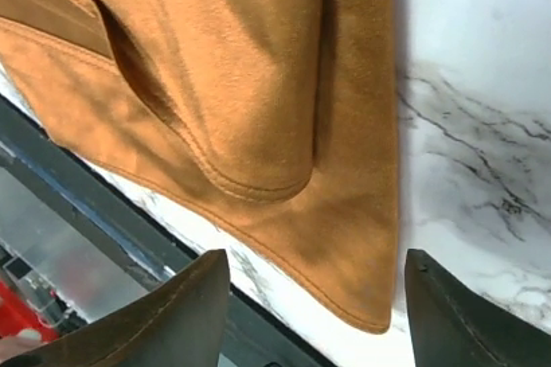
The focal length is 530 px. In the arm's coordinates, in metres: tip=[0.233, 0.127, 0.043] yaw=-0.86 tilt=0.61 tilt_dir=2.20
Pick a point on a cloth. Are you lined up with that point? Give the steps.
Cloth: at (188, 22)
Going straight down, the gripper lands at: (367, 202)
Gap right in the image ≈ -0.051 m
Gap up in the image ≈ 0.052 m
Image right, in the arm's axes = (cos(yaw), sin(yaw)) = (cos(-0.86), sin(-0.86)) = (0.652, -0.758)
Image up, in the arm's axes = (-sin(yaw), cos(yaw)) = (0.758, 0.652)
Move = gap right × image right + gap up × image up = -0.051 × (0.652, -0.758) + 0.052 × (0.758, 0.652) = (0.006, 0.073) m
New position = tip + move = (0.233, 0.127) + (0.006, 0.073) = (0.239, 0.200) m
Distance to move = √(0.006² + 0.073²) = 0.073 m
Lined up (within 0.02 m)? 0.073 ≥ 0.02, so no
